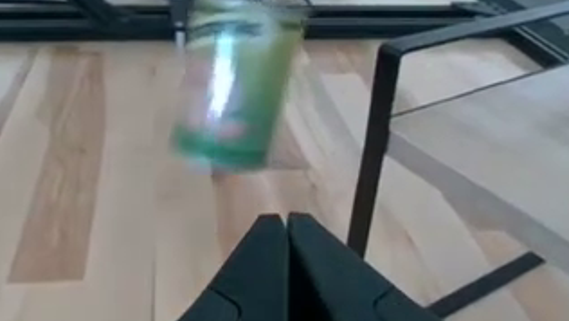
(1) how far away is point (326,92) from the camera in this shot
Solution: 60.3 centimetres
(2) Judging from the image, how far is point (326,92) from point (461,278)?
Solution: 27.0 centimetres
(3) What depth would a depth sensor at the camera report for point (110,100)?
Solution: 55.4 centimetres
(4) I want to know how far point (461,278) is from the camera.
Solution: 38.4 centimetres
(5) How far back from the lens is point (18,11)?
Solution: 69.0 centimetres
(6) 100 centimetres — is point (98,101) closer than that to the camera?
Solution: yes
